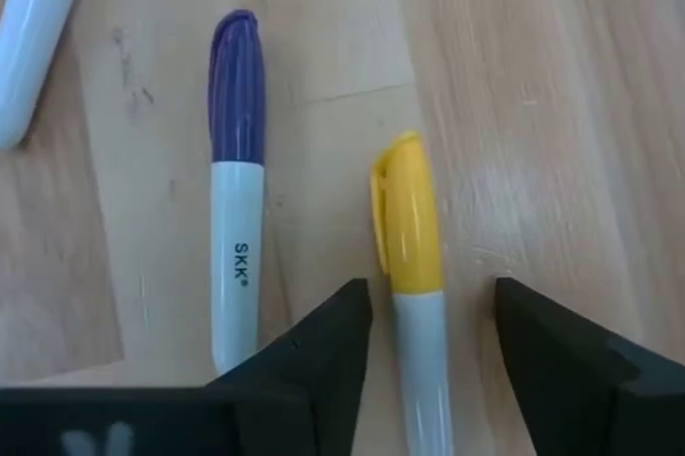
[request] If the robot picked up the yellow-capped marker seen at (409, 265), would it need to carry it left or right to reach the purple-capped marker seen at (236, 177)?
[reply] Left
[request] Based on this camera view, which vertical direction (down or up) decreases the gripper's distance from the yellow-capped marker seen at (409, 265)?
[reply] Up
